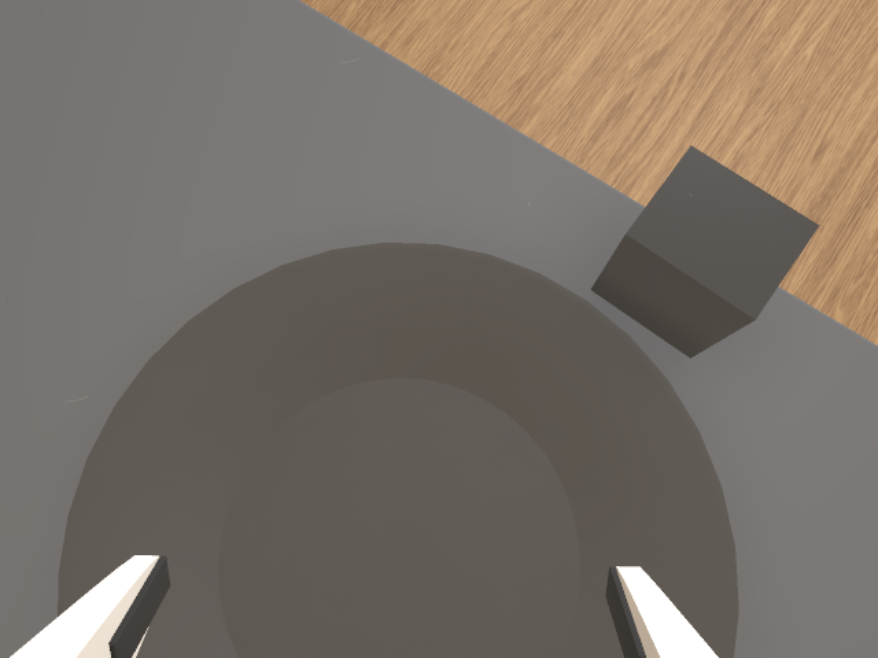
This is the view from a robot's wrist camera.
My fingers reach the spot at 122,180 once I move 122 millimeters to the left, 57 millimeters up and 168 millimeters forward.
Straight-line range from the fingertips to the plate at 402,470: 103 millimeters.
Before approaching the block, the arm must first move 89 millimeters to the right and 48 millimeters up.
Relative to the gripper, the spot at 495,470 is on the right.
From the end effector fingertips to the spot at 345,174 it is 180 millimeters.
